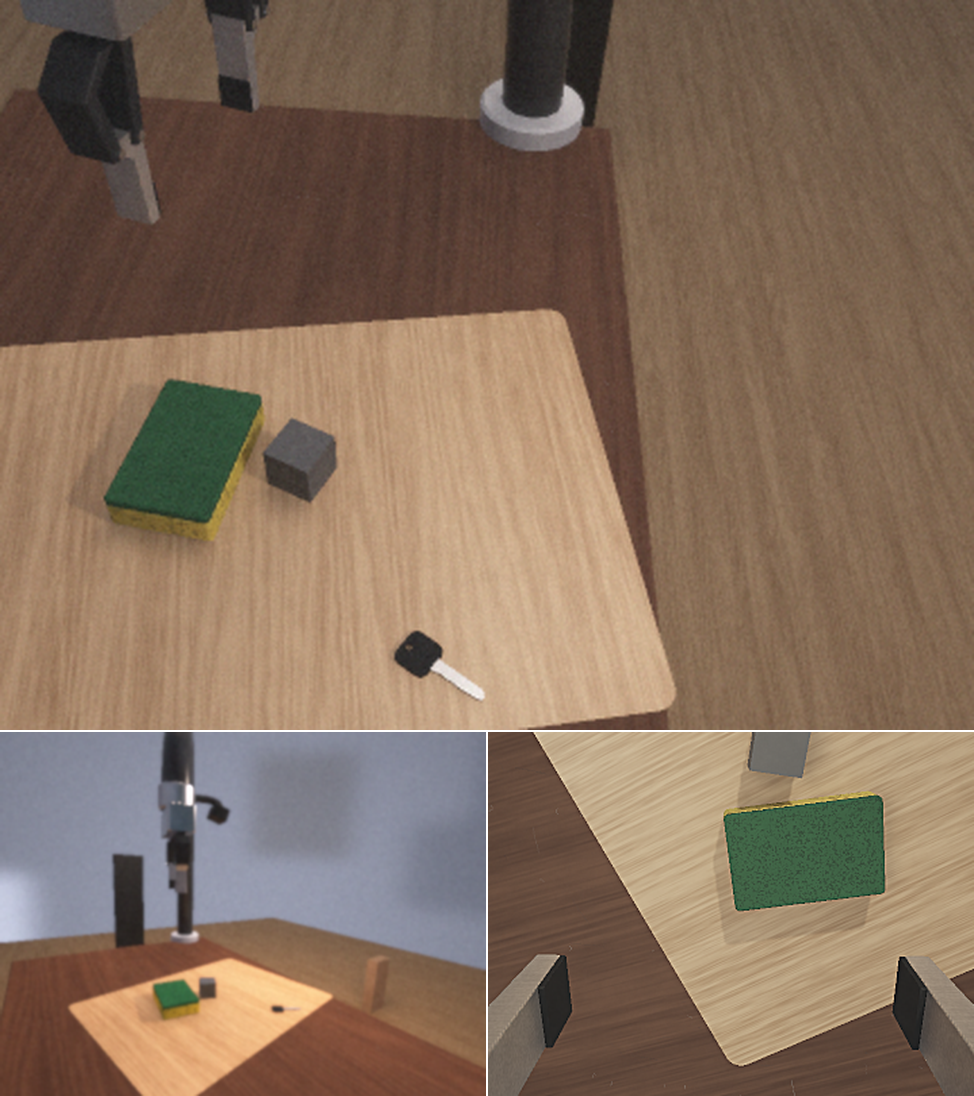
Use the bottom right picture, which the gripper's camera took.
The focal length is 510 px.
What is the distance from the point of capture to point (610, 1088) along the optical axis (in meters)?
0.402

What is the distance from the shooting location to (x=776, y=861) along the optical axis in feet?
1.027

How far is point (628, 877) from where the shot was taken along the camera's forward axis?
341mm

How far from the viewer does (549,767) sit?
12.43 inches

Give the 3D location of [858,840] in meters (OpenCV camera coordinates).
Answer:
(0.077, -0.044, 0.309)

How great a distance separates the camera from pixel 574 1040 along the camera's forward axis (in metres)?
0.386

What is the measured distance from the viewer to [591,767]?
12.42 inches

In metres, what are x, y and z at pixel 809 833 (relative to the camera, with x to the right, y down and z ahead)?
(0.047, -0.049, 0.307)

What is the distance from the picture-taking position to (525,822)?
327 mm

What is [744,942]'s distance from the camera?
0.359 m

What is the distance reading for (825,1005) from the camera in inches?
14.91
